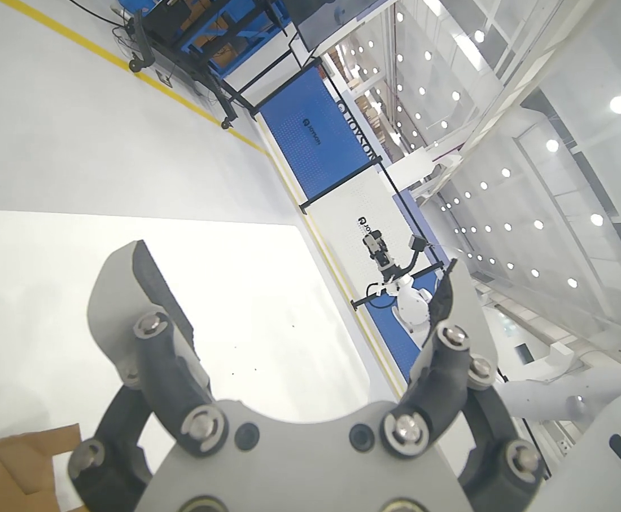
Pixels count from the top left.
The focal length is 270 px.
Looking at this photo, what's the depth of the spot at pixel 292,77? About 3.38 meters.
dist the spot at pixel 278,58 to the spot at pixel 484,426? About 3.53 meters.
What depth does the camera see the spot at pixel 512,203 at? About 5.63 meters.
